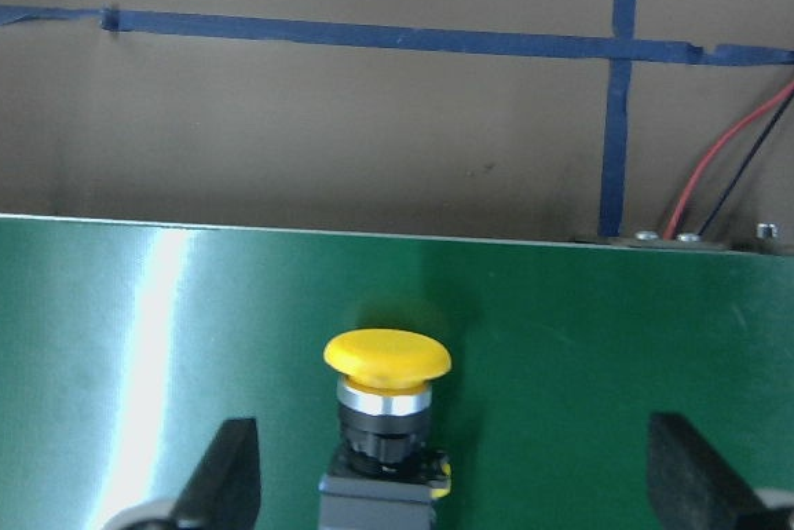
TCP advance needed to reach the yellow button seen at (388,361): 43mm
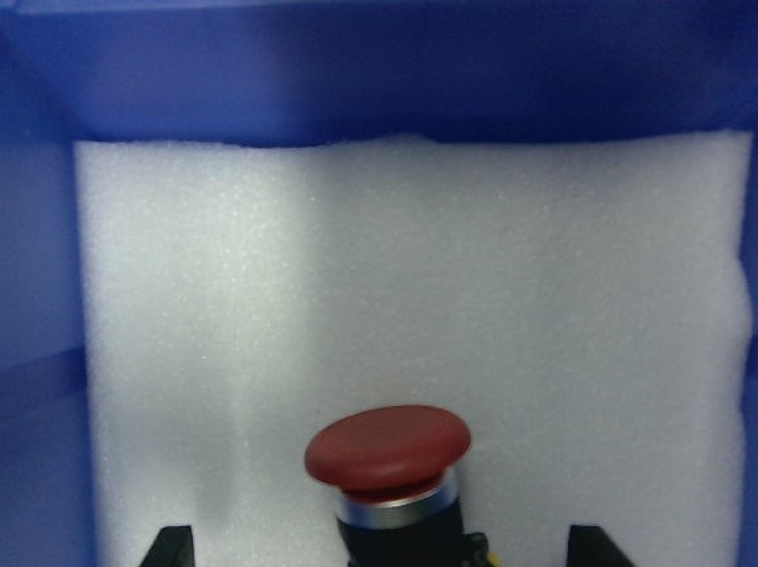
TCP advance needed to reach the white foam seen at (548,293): 6mm
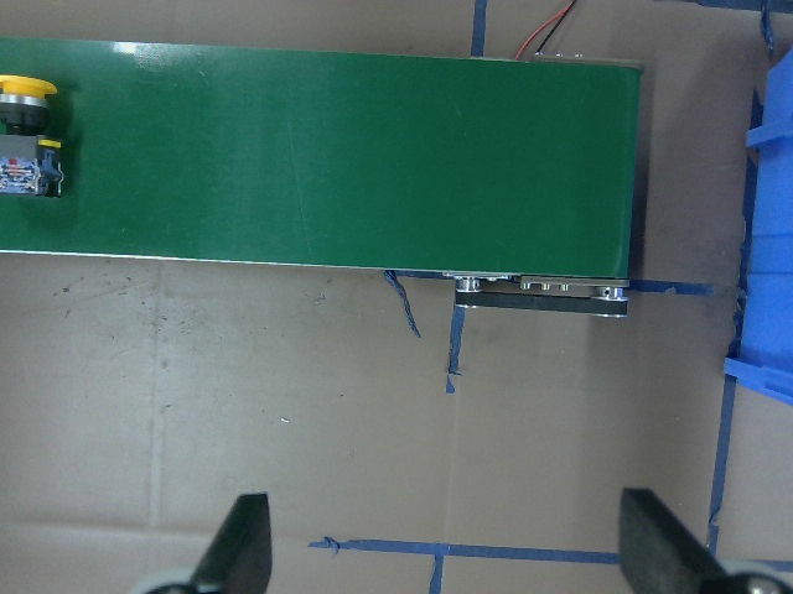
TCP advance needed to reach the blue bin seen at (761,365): 291mm
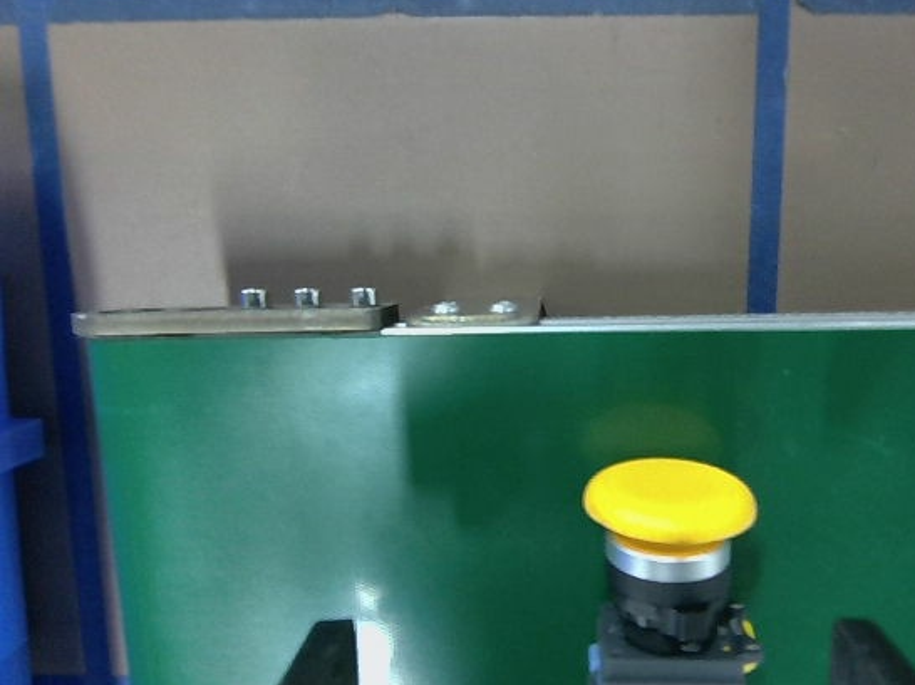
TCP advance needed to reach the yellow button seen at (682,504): 29mm
